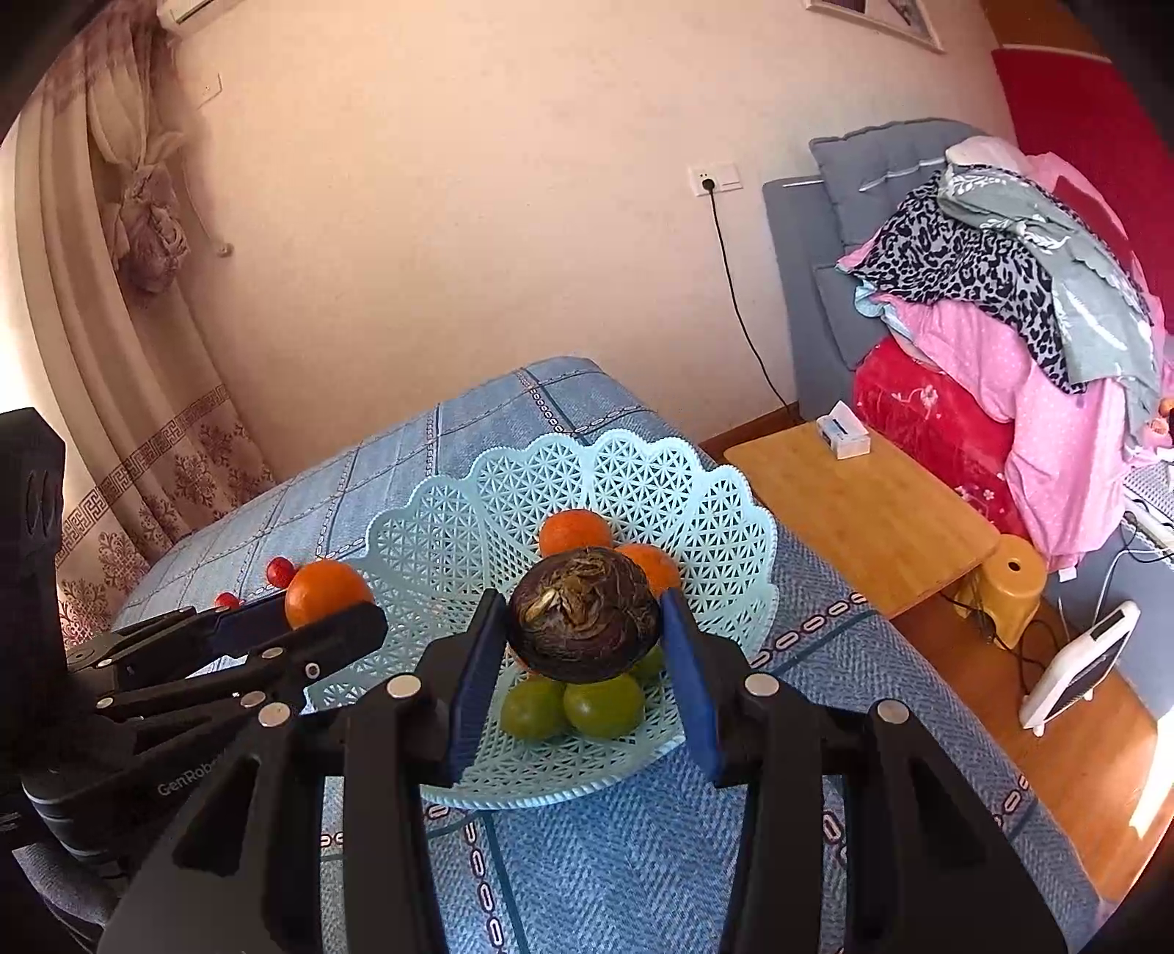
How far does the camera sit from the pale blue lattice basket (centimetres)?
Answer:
26.9
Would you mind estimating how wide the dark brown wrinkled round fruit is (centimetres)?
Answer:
3.8
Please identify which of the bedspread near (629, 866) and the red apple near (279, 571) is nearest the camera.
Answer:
bedspread
